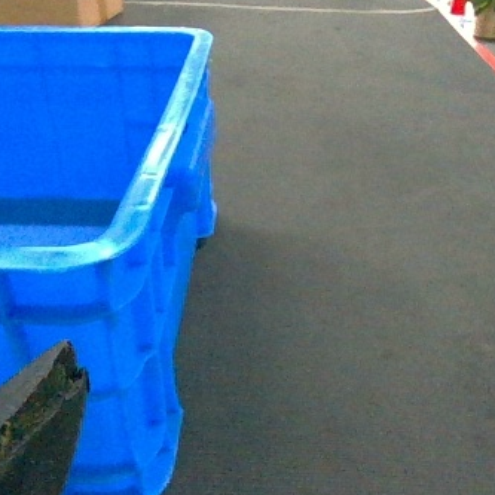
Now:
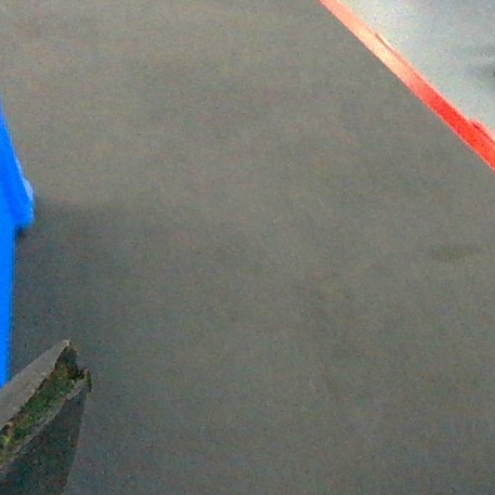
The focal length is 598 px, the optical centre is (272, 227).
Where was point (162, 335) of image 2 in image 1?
[315, 356]
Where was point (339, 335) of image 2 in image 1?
[494, 394]
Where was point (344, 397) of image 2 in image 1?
[493, 456]
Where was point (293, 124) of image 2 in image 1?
[468, 190]
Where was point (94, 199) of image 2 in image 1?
[268, 227]
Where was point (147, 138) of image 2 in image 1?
[324, 183]
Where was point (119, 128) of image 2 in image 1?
[299, 171]
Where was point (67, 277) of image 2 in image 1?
[235, 287]
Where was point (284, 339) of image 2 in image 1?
[436, 386]
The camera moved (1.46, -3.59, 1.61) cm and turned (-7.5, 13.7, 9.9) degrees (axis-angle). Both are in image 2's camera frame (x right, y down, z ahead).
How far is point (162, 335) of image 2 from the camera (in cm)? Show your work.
Match in image 1: (315, 356)
Lens distortion: small
Corrected for the turn = (315, 356) rotated by (7.5, -13.7, -9.9) degrees = (187, 280)
Parallax in y = 280 - 335 = -55 px
Pixels from centre = 280 - 227 = 53 px
Depth = (focal length * move down - pixels from centre * move ahead) / parallax = (598 * (-3.59) - 53 * 1.61) / (-55) = (-2146.82 - 85.33) / (-55) = -2232.15 / (-55) = 40.6 cm
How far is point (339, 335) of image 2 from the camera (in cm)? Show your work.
Match in image 1: (494, 394)
Lens distortion: small
Corrected for the turn = (494, 394) rotated by (7.5, -13.7, -9.9) degrees = (356, 280)
Parallax in y = 280 - 335 = -55 px
Pixels from centre = 280 - 227 = 53 px
Depth = (focal length * move down - pixels from centre * move ahead) / parallax = (598 * (-3.59) - 53 * 1.61) / (-55) = (-2146.82 - 85.33) / (-55) = -2232.15 / (-55) = 40.6 cm
